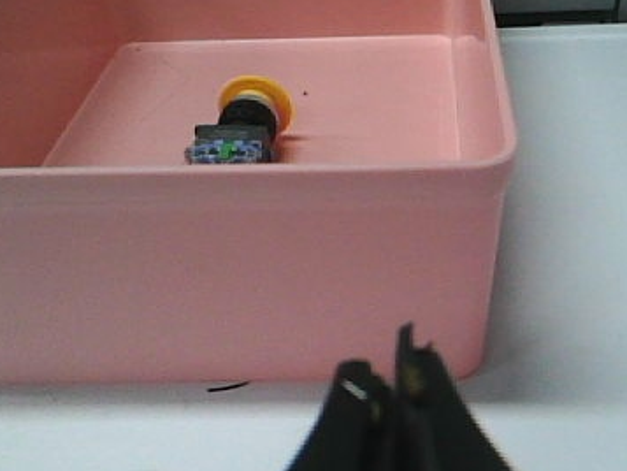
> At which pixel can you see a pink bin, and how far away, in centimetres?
(x=172, y=250), 28 centimeters
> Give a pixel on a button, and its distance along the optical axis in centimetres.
(x=237, y=125), 42 centimeters
